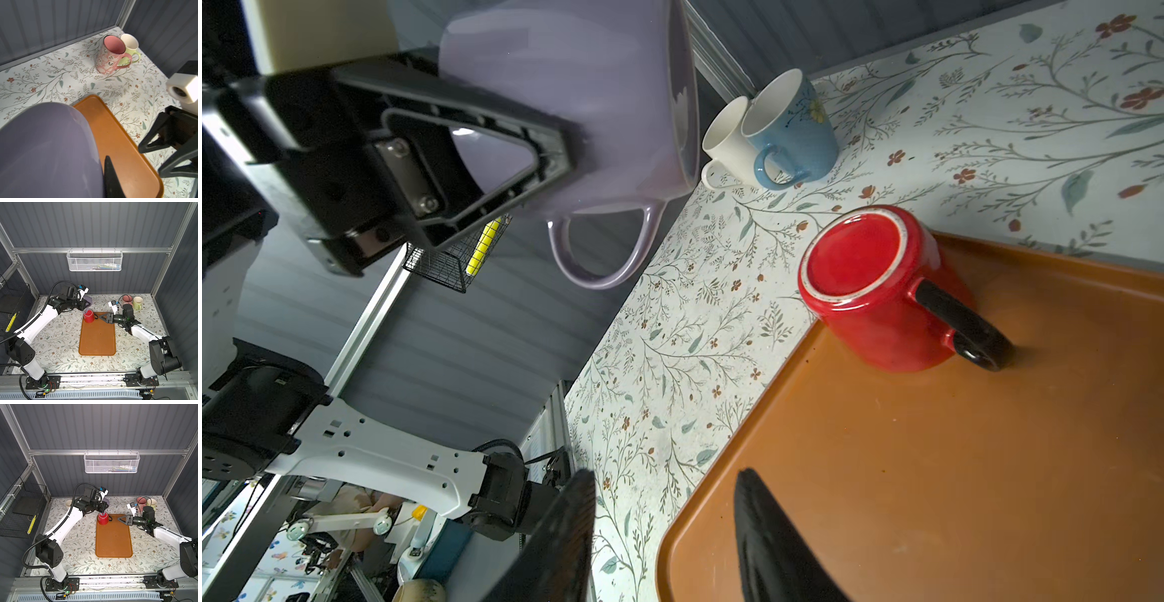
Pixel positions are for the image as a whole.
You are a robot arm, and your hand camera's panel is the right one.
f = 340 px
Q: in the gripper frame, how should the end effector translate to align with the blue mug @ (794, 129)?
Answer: Jog 144 millimetres right and 72 millimetres up.
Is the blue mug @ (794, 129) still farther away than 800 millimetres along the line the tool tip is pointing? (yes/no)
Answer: No.
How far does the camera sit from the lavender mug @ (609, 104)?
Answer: It's roughly 116 millimetres from the lens.
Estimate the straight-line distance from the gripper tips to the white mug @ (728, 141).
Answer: That's about 426 millimetres.
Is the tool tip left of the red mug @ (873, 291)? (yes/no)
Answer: Yes.
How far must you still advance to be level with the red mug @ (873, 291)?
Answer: Something like 117 millimetres.
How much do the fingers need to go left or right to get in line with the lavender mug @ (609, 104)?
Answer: Approximately 18 millimetres left.
